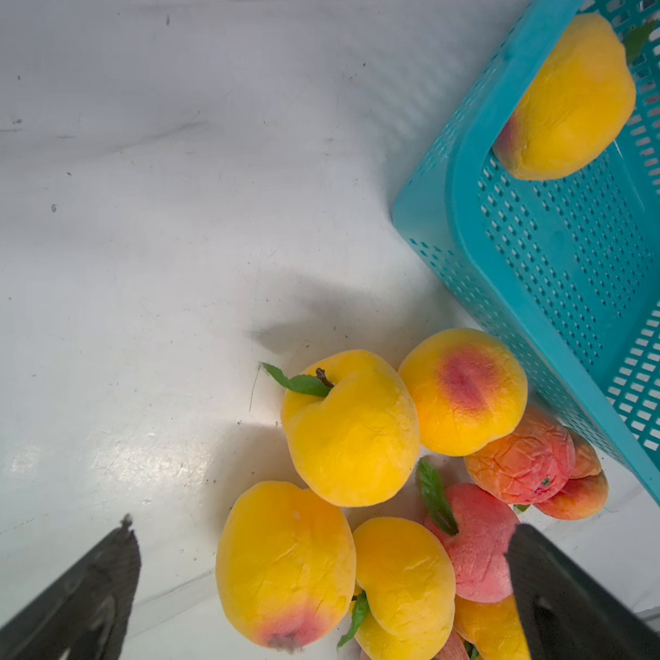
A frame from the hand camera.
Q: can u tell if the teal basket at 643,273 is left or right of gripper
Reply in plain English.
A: I'm going with right.
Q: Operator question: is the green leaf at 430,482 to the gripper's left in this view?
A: no
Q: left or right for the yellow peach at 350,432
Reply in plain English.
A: Right for the yellow peach at 350,432.
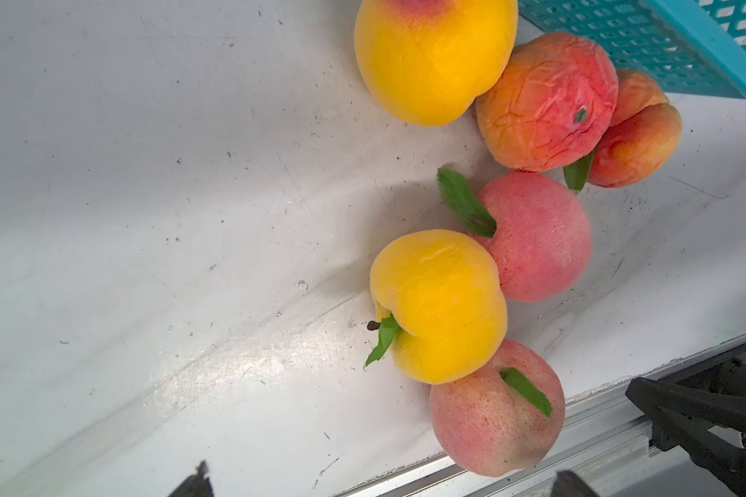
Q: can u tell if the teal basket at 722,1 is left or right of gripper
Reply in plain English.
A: I'm going with right.
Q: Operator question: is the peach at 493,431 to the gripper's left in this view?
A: no
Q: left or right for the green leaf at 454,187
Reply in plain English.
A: Right for the green leaf at 454,187.
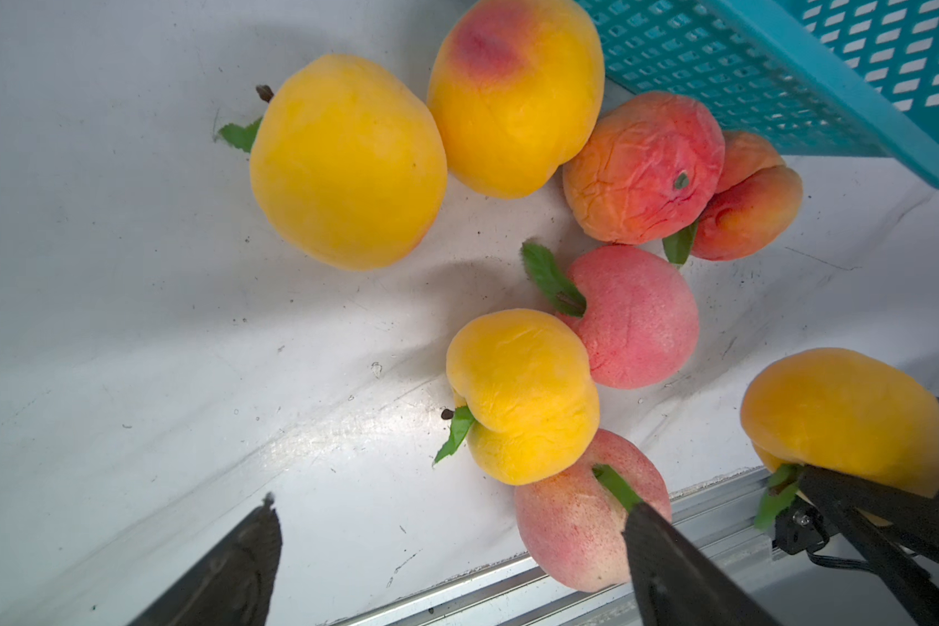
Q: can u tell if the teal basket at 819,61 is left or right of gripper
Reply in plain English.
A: I'm going with right.
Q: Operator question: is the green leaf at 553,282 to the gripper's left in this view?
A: no
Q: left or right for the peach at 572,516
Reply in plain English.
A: Right for the peach at 572,516.
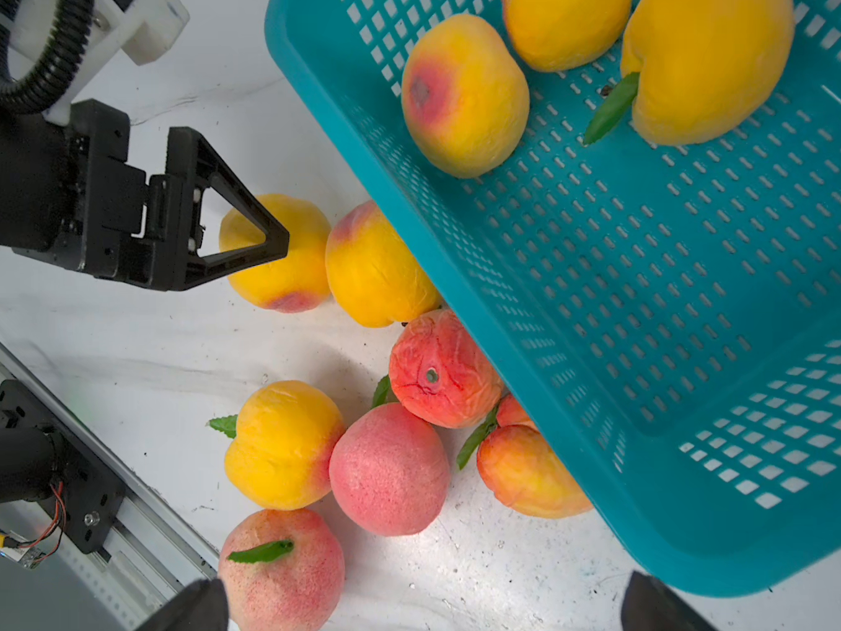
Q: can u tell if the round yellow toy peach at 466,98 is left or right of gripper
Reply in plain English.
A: I'm going with right.
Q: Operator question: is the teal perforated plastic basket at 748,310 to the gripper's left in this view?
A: no
